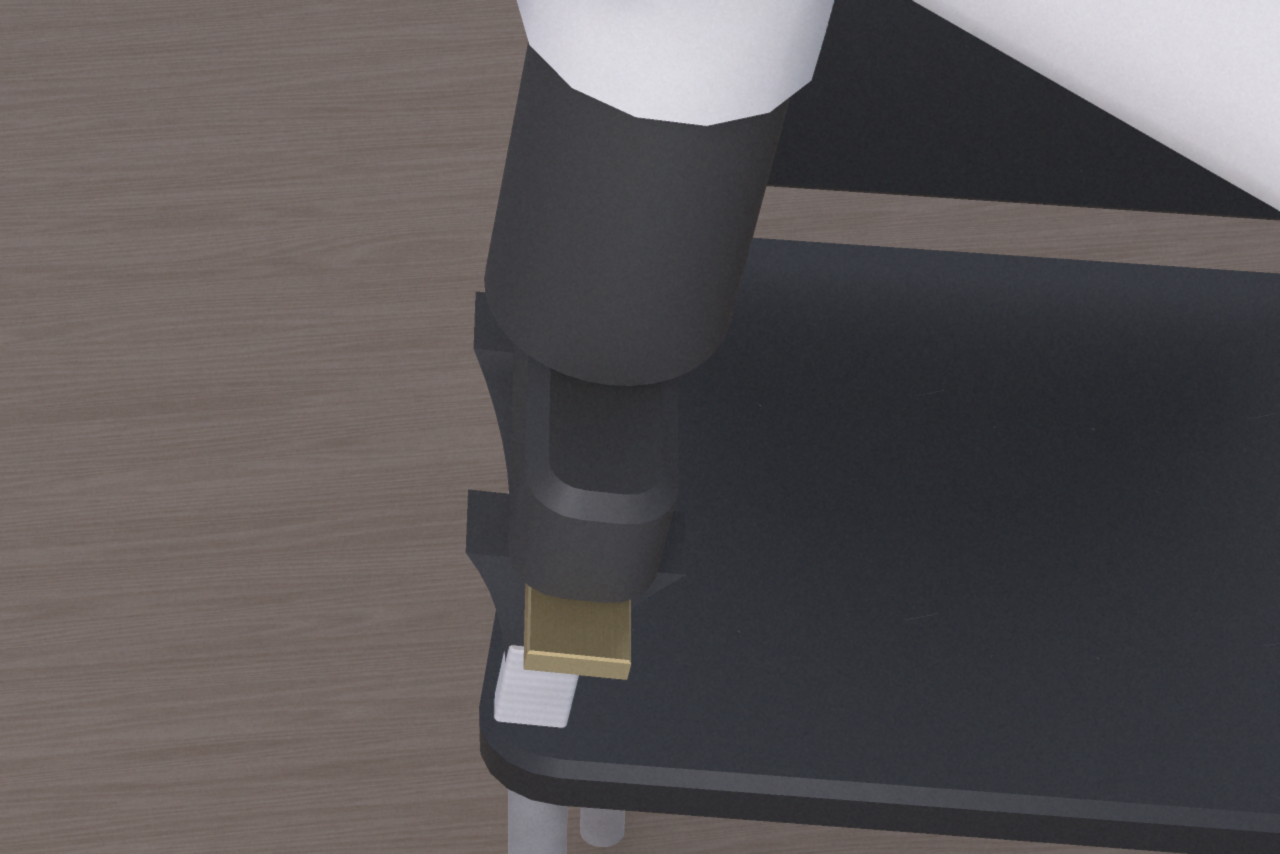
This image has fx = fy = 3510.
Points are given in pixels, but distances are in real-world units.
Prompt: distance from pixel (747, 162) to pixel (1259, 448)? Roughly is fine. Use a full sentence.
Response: In the real scene, pixel (747, 162) and pixel (1259, 448) are separated by 1.2 meters, point to point.

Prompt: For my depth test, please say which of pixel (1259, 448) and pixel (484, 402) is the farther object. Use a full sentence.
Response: Between pixel (1259, 448) and pixel (484, 402), the object deeper in the scene is pixel (484, 402).

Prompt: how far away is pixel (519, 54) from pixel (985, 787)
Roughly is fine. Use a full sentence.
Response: The 3D distance between pixel (985, 787) and pixel (519, 54) comes to 1.4 meters.

